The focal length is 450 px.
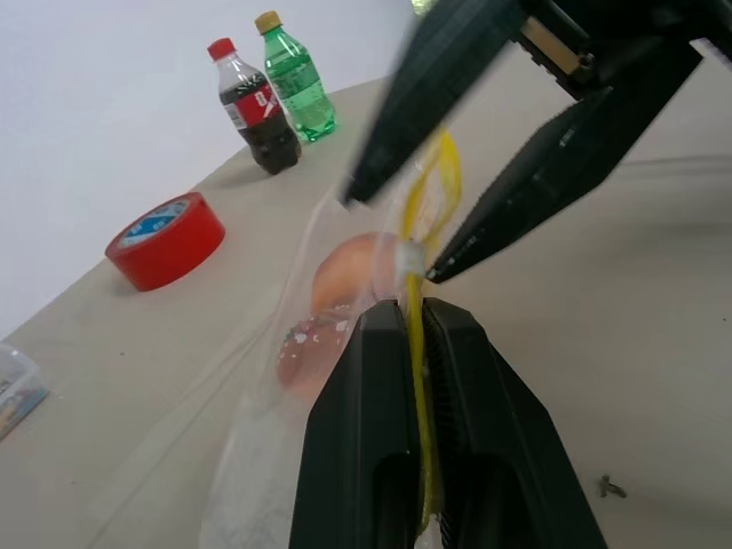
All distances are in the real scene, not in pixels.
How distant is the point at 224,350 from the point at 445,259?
231 mm

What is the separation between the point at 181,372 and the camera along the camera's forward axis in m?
0.303

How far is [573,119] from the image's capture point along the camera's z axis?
0.335 feet

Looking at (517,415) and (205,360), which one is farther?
(205,360)

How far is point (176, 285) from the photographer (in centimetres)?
43.1

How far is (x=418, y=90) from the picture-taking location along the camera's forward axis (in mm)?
84

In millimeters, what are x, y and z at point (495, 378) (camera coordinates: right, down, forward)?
(20, 15, 69)

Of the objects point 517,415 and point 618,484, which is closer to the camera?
point 517,415

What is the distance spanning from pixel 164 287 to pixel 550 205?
1.362ft

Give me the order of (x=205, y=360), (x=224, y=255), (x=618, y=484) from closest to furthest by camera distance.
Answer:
(x=618, y=484)
(x=205, y=360)
(x=224, y=255)

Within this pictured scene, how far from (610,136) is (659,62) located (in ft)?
0.068

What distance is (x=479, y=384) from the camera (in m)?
0.067

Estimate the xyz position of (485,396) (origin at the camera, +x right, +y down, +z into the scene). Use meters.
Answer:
(0.017, 0.017, 0.066)

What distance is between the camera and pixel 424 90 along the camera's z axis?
84mm

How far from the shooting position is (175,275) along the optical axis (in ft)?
1.425

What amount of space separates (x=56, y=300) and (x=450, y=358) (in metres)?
0.622

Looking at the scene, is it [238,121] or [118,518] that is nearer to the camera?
[118,518]

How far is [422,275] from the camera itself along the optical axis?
0.344 ft

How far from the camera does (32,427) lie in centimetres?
33.7

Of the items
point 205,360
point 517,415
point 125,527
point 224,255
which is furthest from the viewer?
point 224,255

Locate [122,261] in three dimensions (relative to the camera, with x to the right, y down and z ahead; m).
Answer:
(-0.228, -0.015, 0.421)

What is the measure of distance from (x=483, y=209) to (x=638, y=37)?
55mm

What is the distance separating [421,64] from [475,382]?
0.186ft
